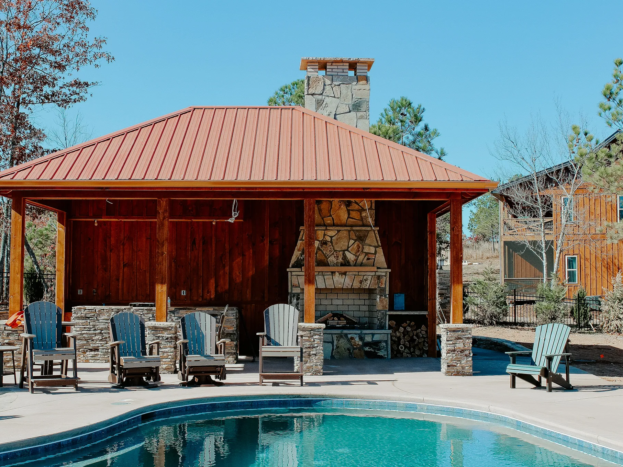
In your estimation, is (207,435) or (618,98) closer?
(207,435)

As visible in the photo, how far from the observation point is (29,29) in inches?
664

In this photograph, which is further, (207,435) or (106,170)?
(106,170)

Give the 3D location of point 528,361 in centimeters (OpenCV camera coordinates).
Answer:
(408, 240, 1106)

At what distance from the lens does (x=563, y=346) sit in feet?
27.0

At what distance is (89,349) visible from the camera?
412 inches

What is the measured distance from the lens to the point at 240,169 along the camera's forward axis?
9.60m

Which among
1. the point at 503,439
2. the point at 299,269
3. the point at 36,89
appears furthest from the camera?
the point at 36,89

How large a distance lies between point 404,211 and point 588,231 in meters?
14.0

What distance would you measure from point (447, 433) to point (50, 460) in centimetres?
404

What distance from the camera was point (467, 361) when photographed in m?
9.34

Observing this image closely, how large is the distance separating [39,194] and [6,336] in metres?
2.28

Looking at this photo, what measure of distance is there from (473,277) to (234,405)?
24729 millimetres

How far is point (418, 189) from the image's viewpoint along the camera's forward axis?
9.27 meters

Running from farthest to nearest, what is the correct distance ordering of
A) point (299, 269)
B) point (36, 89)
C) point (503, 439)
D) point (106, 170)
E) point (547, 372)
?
1. point (36, 89)
2. point (299, 269)
3. point (106, 170)
4. point (547, 372)
5. point (503, 439)

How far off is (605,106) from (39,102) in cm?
1656

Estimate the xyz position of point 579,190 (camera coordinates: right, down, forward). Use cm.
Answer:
(1068, -172, 2349)

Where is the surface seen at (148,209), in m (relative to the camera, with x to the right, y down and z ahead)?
(-3.48, -0.50, 12.46)

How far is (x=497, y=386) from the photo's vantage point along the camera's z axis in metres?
8.54

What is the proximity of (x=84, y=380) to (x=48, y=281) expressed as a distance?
10.7m

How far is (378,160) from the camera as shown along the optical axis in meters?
10.0

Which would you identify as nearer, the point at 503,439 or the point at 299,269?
the point at 503,439

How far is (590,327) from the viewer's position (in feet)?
58.3
